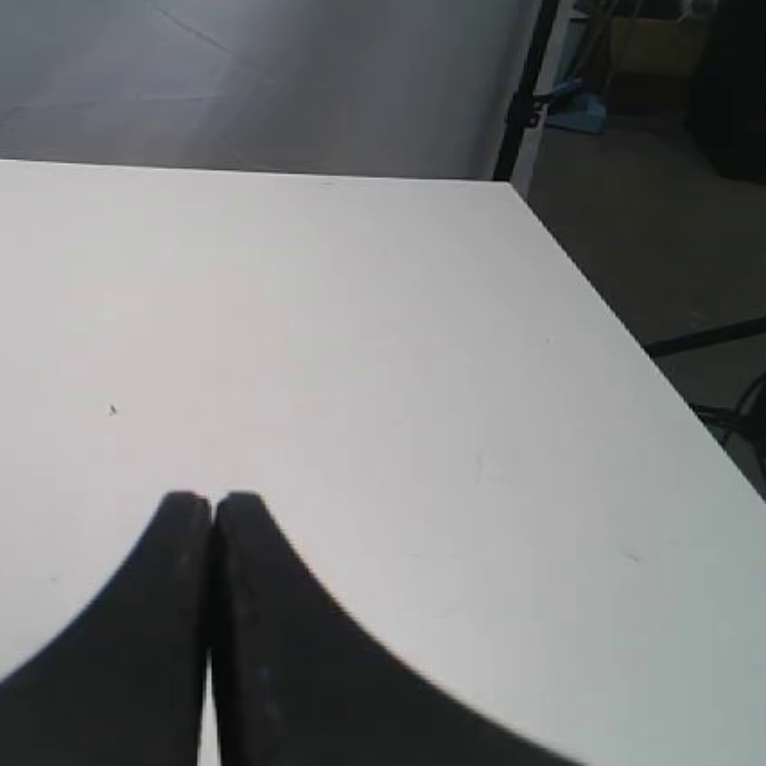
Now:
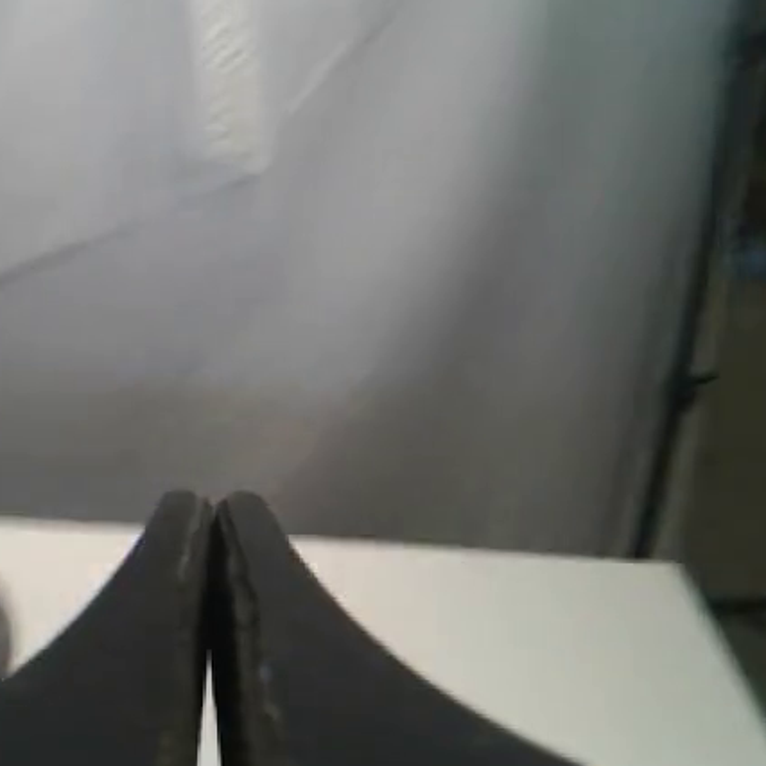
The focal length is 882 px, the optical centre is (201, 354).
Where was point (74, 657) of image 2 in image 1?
on the gripper
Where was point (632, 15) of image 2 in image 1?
out of view
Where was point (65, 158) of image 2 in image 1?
out of view
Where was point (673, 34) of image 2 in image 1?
out of view
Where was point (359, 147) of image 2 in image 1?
out of view
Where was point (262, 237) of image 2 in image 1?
out of view
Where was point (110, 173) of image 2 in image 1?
out of view
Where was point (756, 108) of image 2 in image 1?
out of view
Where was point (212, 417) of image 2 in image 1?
hidden
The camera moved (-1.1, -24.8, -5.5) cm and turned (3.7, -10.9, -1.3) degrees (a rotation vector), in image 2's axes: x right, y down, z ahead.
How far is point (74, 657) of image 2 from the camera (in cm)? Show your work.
Same point in image 1: it moves with the camera, so can't triangulate
Estimated depth ≈ 7.4 cm
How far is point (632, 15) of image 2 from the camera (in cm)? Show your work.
Same point in image 1: out of view, so can't triangulate
Estimated depth ≈ 93.5 cm
